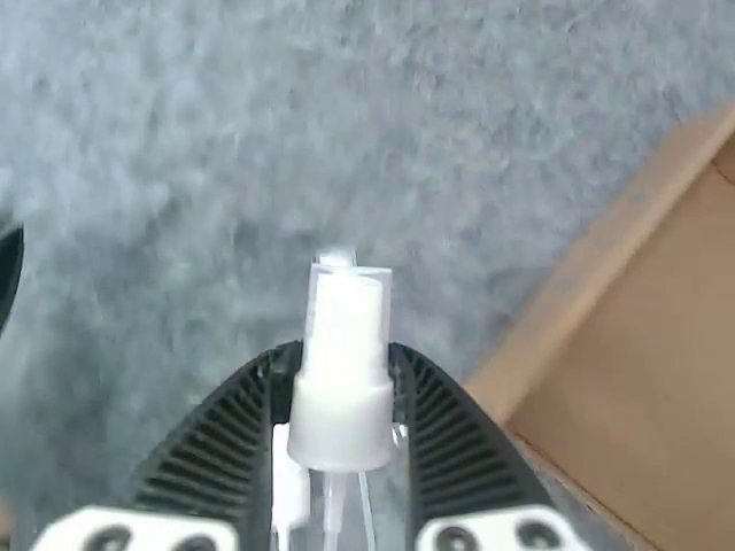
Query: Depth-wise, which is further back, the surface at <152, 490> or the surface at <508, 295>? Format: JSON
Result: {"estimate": "surface at <508, 295>"}
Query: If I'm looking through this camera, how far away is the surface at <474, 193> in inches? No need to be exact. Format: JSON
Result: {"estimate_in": 10}
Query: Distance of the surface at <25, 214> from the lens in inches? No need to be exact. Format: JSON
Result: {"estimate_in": 10}
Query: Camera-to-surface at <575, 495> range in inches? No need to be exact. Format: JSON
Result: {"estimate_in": 10}
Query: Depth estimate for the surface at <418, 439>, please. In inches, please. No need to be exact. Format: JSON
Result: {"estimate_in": 4}
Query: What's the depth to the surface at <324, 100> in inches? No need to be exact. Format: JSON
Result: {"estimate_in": 10}
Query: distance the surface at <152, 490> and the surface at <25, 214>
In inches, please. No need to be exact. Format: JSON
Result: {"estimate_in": 9}
